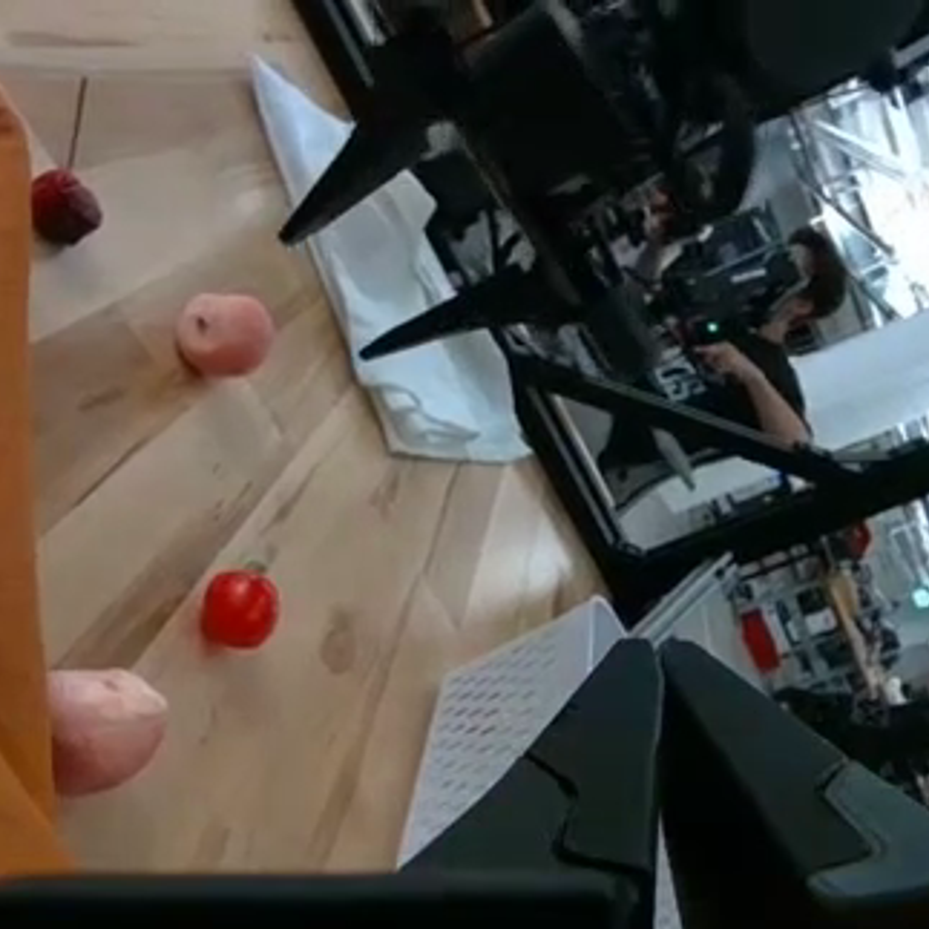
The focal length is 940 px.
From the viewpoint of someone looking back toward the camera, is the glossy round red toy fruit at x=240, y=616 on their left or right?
Right
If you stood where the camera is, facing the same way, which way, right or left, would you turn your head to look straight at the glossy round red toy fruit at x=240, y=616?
Left
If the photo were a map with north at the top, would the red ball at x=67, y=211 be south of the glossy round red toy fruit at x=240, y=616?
No
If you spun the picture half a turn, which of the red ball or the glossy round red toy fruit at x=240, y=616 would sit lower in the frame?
The red ball
